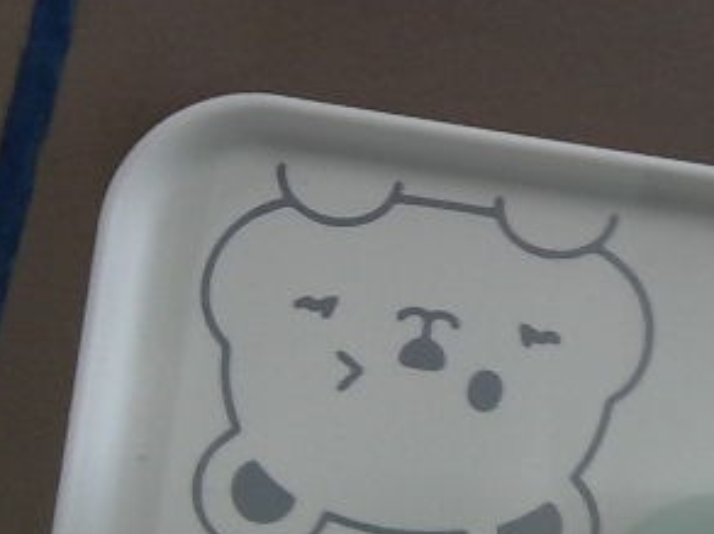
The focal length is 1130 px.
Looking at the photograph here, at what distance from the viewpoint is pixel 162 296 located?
259 mm

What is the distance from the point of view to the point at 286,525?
0.262m

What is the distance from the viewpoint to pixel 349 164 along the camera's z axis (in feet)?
0.839

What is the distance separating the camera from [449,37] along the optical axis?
10.05 inches

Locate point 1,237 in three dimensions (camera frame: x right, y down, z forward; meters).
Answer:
(-0.080, -0.007, 0.265)

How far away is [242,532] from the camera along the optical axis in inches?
10.34

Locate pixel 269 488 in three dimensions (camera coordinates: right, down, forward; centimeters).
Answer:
(-2.0, 5.0, 26.2)

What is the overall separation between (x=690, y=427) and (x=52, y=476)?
0.147 meters

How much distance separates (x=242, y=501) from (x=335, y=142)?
84 millimetres

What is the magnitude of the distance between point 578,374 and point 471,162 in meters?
0.055

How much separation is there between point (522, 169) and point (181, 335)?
0.085 m

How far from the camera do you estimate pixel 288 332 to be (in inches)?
10.20

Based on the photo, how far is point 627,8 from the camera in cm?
25.2

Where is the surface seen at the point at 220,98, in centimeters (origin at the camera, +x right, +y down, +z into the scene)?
(-2.9, -3.7, 25.0)

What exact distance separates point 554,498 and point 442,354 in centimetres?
4.2

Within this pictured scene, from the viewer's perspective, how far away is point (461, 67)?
25.5 centimetres

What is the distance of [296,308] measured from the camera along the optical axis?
0.849ft

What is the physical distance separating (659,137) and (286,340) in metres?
0.097
